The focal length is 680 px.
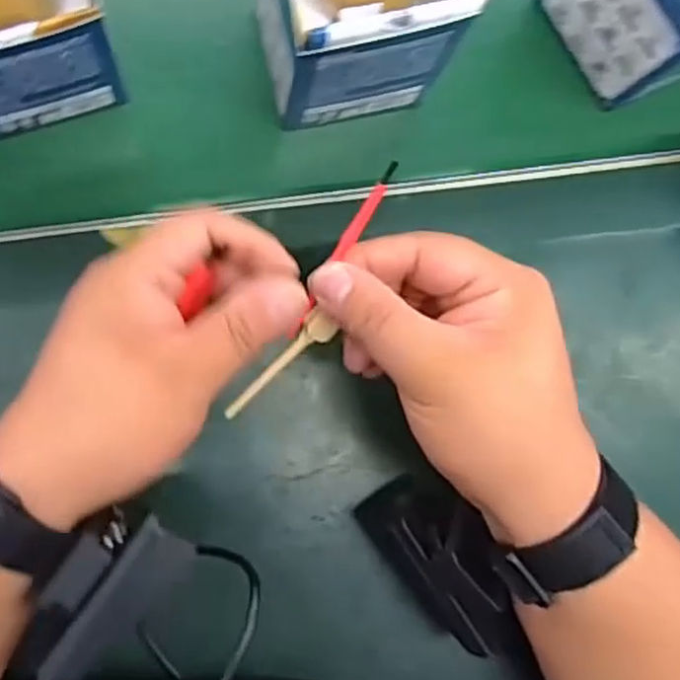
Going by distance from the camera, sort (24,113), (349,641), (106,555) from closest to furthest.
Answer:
(106,555) → (24,113) → (349,641)

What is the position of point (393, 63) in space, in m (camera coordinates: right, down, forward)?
(0.024, -0.134, 0.322)

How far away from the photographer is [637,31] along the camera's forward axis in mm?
350

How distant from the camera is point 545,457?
0.893ft

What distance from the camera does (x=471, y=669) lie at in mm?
365

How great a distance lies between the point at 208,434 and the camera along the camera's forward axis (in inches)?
13.73

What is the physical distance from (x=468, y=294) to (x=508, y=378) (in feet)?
0.12

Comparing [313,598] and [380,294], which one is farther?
[313,598]

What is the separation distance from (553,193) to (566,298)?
60 millimetres

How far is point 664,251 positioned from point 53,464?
32.3 cm

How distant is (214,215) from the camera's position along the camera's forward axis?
26.7 cm

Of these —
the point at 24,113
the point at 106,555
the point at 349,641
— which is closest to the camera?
the point at 106,555

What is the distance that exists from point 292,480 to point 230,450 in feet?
0.12

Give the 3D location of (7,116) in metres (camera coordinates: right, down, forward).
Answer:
(-0.176, -0.118, 0.323)

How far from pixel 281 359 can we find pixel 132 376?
75 mm

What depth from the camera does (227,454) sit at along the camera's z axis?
0.35m

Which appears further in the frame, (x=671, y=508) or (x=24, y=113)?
(x=671, y=508)

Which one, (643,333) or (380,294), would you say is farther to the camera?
(643,333)

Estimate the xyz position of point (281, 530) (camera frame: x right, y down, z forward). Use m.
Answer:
(-0.034, 0.094, 0.362)

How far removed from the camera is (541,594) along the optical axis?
0.29 m

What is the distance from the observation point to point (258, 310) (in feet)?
0.83

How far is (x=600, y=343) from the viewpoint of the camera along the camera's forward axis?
384 mm

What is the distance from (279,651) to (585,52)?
35.3 centimetres
